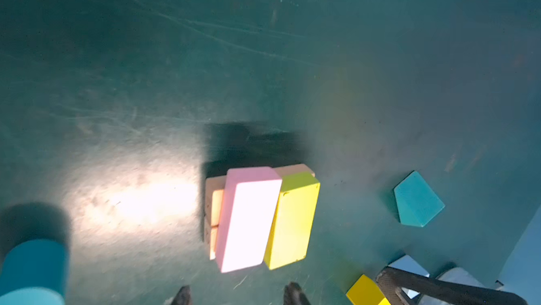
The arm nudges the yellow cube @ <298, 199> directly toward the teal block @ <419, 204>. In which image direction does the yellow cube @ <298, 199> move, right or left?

right

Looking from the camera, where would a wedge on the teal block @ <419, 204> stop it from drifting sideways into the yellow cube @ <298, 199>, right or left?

left

